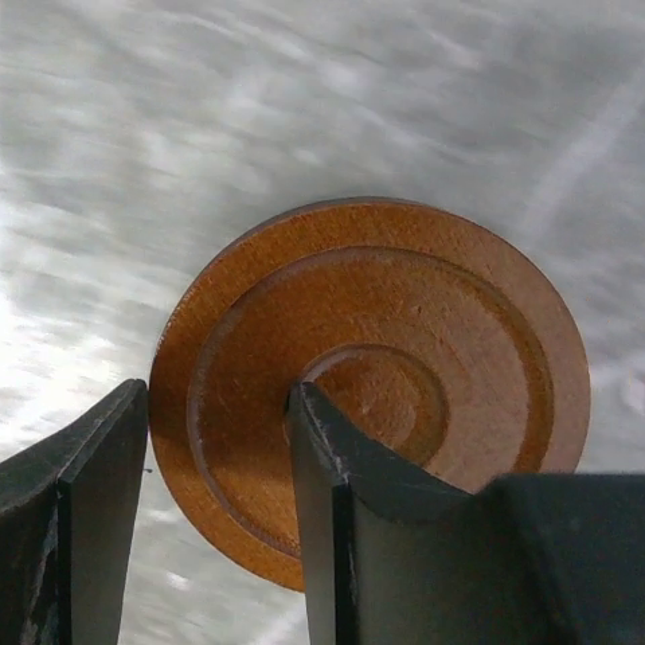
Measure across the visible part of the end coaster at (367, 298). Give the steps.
Actual size ~ 10.6 cm
Edge pixels: (158, 460), (552, 287)
Size in the image = sqrt((552 - 158)**2 + (460 - 287)**2) = 430 px
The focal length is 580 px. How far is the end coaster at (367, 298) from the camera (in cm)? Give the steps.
Distance from the camera = focal length * actual size / size in the image = 580 * 10.6 / 430 = 14.3 cm
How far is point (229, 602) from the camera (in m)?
0.18
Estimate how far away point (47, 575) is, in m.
0.07
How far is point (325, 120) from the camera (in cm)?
13.7
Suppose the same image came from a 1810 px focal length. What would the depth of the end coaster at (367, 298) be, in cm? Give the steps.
Distance from the camera = focal length * actual size / size in the image = 1810 * 10.6 / 430 = 44.6 cm
